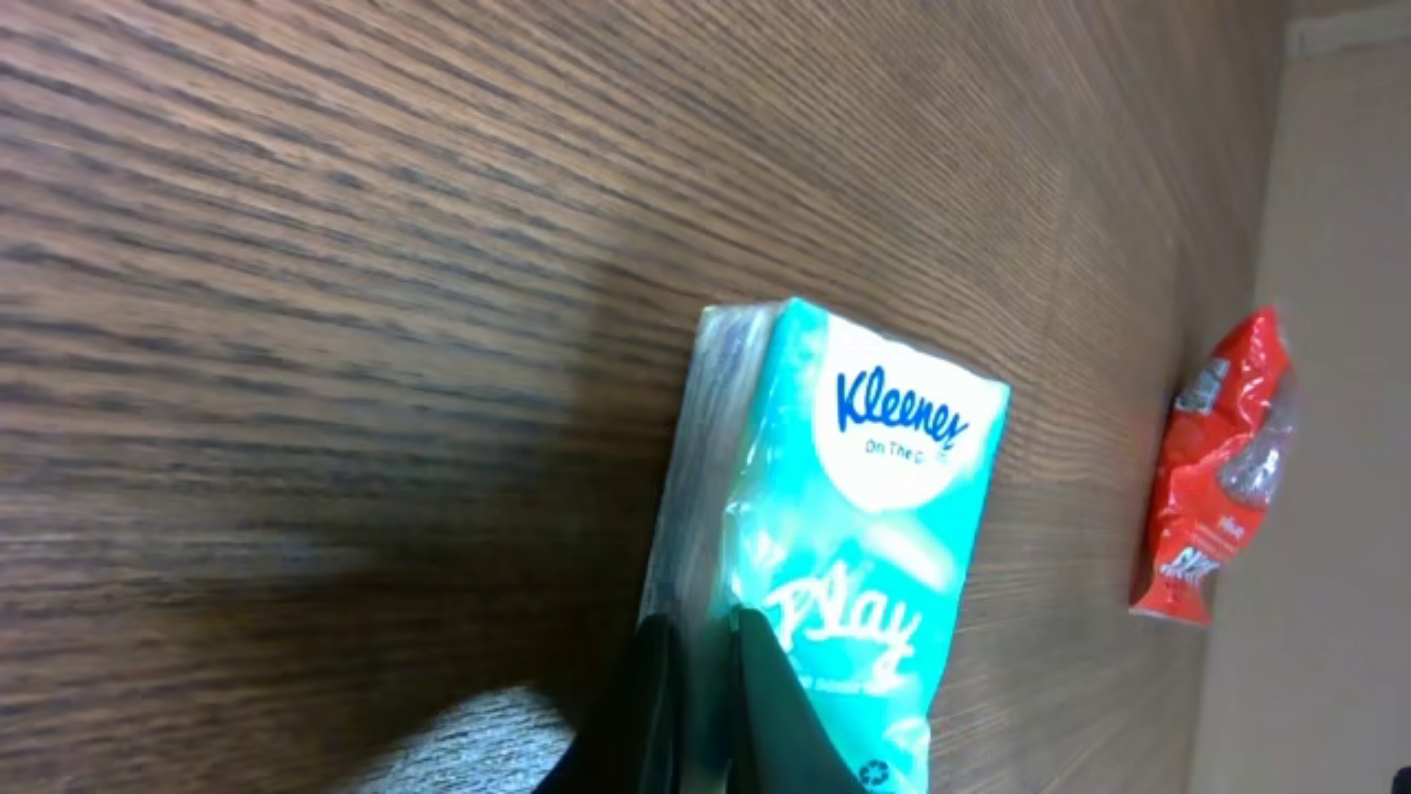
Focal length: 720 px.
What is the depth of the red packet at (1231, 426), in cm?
37.1
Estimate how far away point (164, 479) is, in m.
0.065
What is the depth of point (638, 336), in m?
0.104
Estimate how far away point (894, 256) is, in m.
0.155
